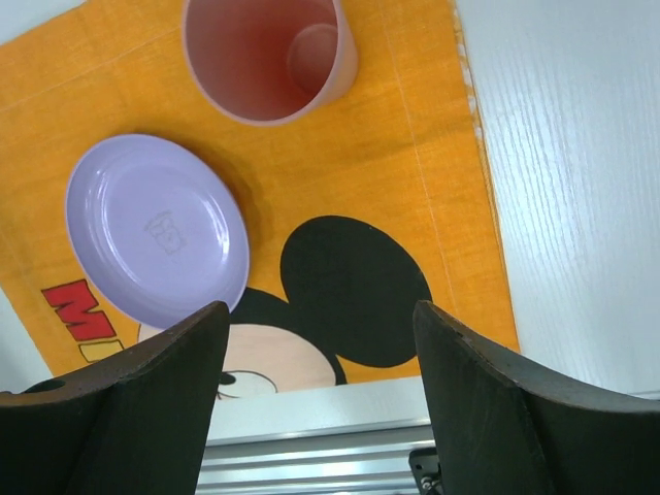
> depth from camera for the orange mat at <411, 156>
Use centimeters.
That's 32.7 centimeters.
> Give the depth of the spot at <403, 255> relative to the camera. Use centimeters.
That's 35.8 centimeters.
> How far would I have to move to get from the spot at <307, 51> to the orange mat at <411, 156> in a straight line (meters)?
About 0.117 meters, straight-line.
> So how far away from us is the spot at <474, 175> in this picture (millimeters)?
Maybe 321 millimeters.
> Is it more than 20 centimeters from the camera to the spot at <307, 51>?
Yes
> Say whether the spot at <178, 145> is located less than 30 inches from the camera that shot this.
Yes
